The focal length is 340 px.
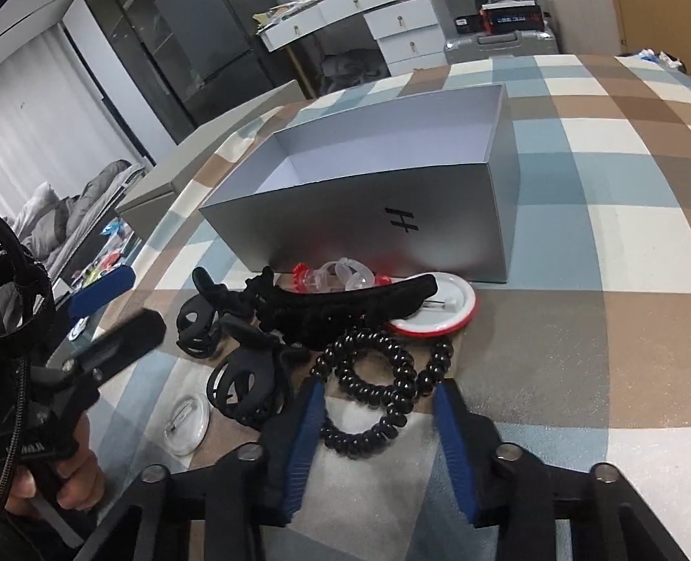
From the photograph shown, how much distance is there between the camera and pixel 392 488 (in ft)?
0.35

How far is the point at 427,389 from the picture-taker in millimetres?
123

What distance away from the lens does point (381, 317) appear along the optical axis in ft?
0.44

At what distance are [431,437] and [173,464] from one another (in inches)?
5.88

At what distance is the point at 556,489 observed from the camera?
0.188 ft

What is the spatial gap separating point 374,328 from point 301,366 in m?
0.05

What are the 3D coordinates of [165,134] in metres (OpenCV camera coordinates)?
(-1.595, -1.276, 2.433)

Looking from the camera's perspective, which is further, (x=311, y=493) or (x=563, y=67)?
(x=563, y=67)

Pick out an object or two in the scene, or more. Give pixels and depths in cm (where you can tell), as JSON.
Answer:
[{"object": "red-rimmed round badge", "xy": [443, 312], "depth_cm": 13.1}, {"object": "open grey box", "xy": [372, 217], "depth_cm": 14.7}, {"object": "long black clip", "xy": [345, 309], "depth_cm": 14.2}, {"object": "clear round badge", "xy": [187, 424]}]

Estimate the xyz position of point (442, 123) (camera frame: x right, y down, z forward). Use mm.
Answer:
(58, -99, 187)

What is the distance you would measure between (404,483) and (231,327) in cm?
9.3

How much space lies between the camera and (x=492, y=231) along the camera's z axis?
12.3 cm

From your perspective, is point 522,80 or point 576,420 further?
point 522,80

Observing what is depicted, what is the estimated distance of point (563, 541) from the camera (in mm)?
65

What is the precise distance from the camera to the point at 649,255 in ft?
0.37

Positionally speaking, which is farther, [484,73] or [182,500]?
[484,73]

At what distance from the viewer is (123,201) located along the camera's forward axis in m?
0.67

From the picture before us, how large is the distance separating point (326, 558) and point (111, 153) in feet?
11.59
